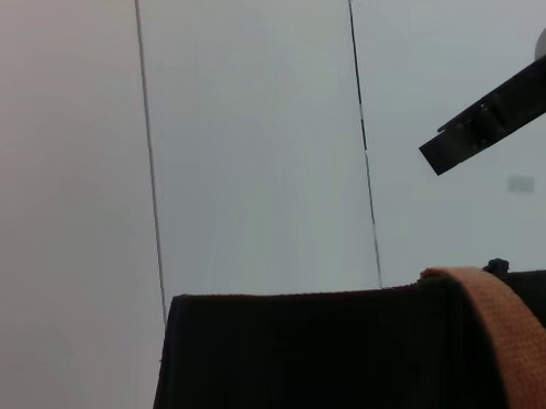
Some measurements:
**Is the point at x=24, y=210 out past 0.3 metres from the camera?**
yes

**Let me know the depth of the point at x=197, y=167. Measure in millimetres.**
approximately 760 millimetres

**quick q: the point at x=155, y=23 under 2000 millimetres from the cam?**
yes

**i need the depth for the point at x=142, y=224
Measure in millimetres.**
approximately 661 millimetres

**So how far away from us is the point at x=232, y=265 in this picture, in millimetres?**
approximately 765 millimetres

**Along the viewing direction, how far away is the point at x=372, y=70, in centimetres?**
approximately 103.7 centimetres

